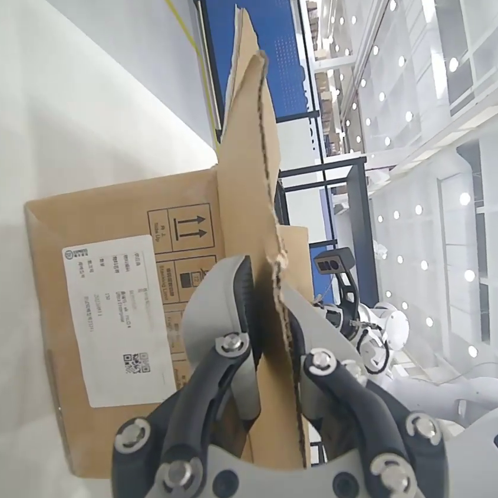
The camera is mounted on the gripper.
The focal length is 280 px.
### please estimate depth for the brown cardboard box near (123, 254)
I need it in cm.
Roughly 20.9 cm from the viewpoint.

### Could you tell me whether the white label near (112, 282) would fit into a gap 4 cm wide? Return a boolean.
false

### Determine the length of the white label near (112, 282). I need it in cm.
About 12.8 cm, I think.

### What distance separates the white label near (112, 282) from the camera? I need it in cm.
About 21.1 cm.

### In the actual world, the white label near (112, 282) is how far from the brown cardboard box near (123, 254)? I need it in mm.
My estimate is 23 mm.

